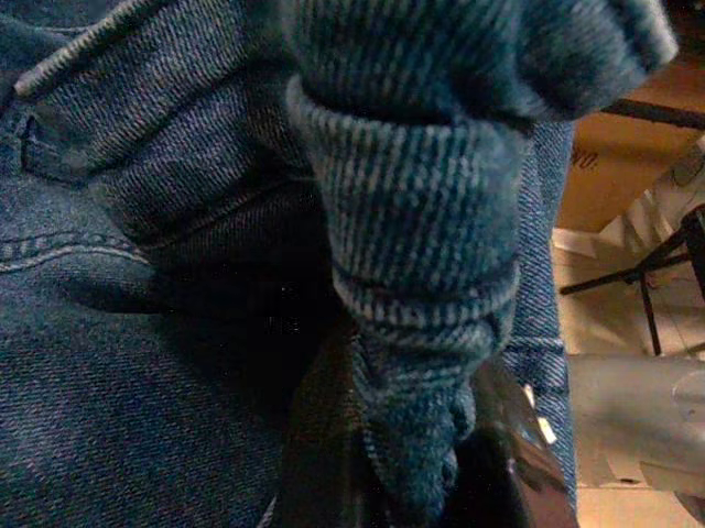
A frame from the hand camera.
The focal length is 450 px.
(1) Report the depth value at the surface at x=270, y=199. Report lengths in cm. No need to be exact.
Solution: 9 centimeters.
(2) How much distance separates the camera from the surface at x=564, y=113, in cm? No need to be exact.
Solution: 6 centimeters.
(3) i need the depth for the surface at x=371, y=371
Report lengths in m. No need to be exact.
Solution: 0.06 meters.
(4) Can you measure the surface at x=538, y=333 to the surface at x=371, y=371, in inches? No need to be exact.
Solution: 2 inches.
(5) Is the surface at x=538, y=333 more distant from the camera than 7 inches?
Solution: No.
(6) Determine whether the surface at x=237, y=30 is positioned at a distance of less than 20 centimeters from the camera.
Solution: Yes.
